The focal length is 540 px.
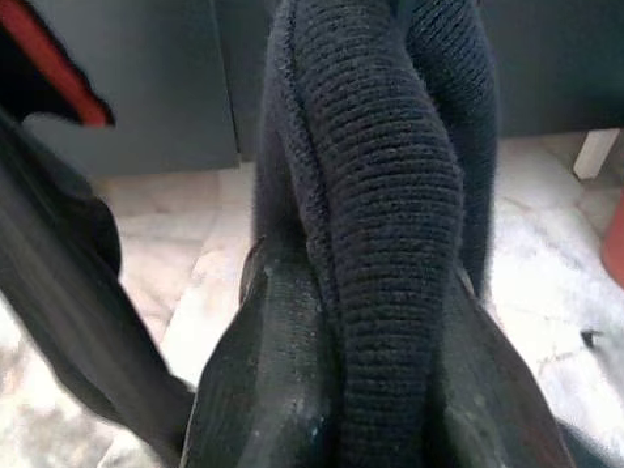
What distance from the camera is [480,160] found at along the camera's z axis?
0.097m

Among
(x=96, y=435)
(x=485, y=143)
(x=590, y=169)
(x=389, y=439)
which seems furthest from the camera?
(x=590, y=169)

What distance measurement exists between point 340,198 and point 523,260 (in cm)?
102.7

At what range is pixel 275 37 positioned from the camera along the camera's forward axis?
7.0 cm

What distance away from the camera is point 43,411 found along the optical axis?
87.0 centimetres

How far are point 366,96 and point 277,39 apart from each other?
0.018 metres

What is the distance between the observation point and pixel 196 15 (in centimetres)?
68.4

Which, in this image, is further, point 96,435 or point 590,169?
point 590,169

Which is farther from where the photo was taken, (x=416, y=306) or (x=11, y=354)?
(x=11, y=354)

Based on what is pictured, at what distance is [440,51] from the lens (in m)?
0.082

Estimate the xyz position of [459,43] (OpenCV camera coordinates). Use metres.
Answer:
(0.023, -0.030, 0.082)

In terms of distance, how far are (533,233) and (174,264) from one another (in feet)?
2.347

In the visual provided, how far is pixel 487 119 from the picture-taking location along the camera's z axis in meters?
0.093

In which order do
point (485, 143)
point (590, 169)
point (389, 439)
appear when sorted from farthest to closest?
point (590, 169) → point (485, 143) → point (389, 439)

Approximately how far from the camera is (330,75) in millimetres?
62

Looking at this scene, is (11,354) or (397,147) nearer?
(397,147)

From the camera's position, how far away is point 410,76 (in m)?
0.062

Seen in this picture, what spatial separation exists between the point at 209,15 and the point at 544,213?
30.25 inches

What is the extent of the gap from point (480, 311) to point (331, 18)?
0.041 meters

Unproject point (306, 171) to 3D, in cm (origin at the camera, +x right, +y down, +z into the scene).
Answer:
(-0.1, -0.8, 6.5)

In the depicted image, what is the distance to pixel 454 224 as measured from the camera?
0.197ft

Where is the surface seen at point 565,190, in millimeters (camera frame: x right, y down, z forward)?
(541, -94, 1122)

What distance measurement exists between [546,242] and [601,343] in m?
0.224
